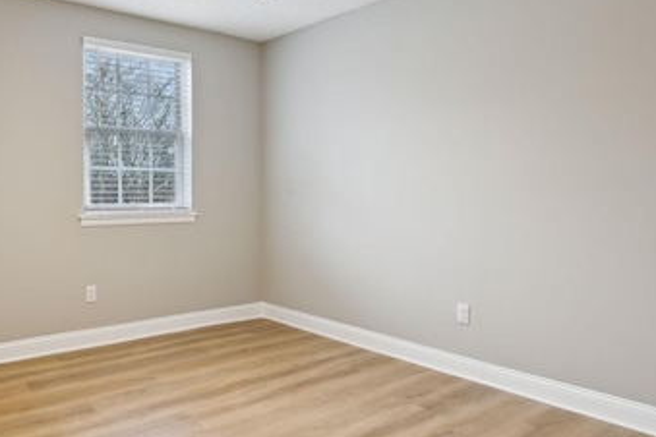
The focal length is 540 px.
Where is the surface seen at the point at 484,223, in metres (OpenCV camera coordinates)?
(0.93, 0.02, 3.59)

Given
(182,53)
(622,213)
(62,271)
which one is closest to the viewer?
(622,213)

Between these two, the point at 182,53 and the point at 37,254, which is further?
the point at 182,53

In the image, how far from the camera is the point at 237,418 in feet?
9.22

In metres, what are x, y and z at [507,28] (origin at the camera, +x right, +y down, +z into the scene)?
(1.03, -1.14, 3.44)

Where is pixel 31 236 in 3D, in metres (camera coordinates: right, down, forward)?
(-2.11, 0.13, 3.58)

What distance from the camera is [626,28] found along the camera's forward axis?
3004 mm

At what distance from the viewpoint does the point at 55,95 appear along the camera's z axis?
365 cm

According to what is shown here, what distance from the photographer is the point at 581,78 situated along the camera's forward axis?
3167mm

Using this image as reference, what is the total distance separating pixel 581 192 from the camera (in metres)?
3.20

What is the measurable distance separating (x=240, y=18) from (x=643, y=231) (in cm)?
306

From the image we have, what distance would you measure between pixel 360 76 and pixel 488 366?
2219 millimetres

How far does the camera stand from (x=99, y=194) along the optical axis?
4.00 metres

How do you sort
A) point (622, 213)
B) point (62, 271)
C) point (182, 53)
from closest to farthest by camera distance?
point (622, 213) < point (62, 271) < point (182, 53)

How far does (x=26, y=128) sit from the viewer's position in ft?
11.6

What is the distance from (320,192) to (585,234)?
79.6 inches

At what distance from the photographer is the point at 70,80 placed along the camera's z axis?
373 centimetres

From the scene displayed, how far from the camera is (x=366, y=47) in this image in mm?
4192

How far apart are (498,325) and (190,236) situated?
8.04 ft

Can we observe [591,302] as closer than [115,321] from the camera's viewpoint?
Yes

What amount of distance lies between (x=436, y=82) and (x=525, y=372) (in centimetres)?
188

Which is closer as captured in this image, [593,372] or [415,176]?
[593,372]

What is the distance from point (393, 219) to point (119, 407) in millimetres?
2253
